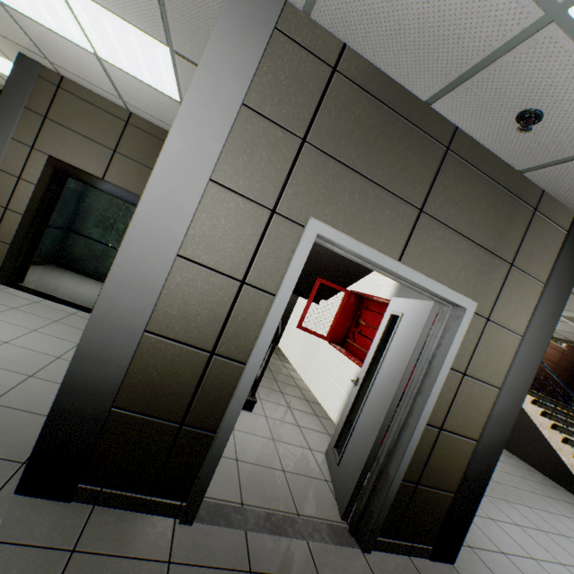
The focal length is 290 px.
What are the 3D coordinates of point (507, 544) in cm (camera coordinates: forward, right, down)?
(324, 249, 291)

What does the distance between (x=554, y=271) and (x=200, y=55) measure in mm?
3655

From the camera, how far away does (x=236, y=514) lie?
2.12 meters

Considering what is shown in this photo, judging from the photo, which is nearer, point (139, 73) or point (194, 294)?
point (194, 294)

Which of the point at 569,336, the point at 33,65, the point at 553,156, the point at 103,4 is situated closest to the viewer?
the point at 553,156

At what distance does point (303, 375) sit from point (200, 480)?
14.8ft

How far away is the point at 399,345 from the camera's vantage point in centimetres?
279

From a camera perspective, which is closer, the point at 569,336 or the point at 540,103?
the point at 540,103

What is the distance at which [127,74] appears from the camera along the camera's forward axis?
3.47m

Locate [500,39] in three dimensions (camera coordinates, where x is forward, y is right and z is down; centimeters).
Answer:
(147, 109, -127)

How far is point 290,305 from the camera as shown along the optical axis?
27.8 ft

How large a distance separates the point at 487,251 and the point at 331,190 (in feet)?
4.69

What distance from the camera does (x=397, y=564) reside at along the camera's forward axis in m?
2.30

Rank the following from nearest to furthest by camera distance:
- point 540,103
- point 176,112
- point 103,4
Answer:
1. point 540,103
2. point 103,4
3. point 176,112

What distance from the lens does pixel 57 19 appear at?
2947mm

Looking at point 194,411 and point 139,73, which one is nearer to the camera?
point 194,411

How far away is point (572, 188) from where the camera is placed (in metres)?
2.26

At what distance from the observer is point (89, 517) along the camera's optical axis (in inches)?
66.0

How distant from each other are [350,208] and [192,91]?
1188 millimetres

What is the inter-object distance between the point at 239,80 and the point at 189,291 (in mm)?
1295

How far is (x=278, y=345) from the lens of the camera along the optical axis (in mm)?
8461

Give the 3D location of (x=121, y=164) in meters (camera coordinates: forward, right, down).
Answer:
(4.65, -2.68, -1.98)

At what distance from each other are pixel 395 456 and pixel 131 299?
2.31m
